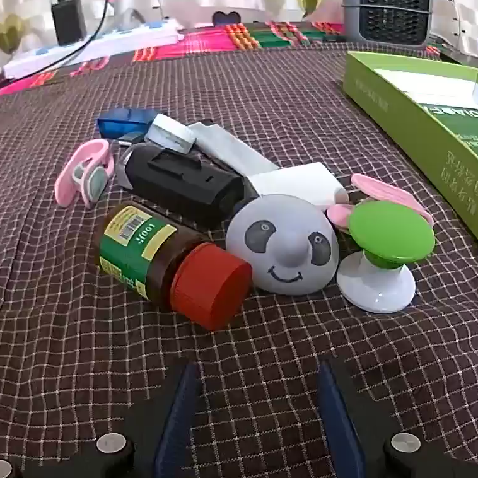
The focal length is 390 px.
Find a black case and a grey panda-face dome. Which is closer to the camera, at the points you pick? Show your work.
Black case: at (182, 183), depth ~ 17.6 cm
Grey panda-face dome: at (284, 244), depth ~ 14.2 cm
Comparison: 14.2 < 17.6
Answer: grey panda-face dome
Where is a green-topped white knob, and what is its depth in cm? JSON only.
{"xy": [384, 251], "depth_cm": 12.7}
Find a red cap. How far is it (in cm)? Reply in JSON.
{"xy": [210, 286], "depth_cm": 12.3}
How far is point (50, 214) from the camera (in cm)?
19.2
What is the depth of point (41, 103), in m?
0.321
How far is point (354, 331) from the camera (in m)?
0.137
